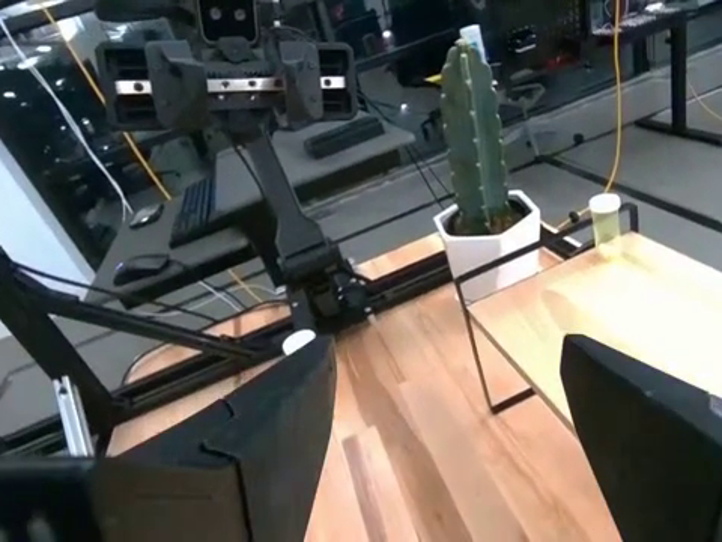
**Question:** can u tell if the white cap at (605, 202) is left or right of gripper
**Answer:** right

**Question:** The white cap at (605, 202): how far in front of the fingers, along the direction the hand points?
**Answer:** 13.9 in

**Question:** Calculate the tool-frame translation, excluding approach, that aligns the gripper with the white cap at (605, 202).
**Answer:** right: 6.7 in / down: 1.7 in

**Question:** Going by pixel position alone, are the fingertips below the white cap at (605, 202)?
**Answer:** yes

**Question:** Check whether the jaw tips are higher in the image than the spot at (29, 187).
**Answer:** no

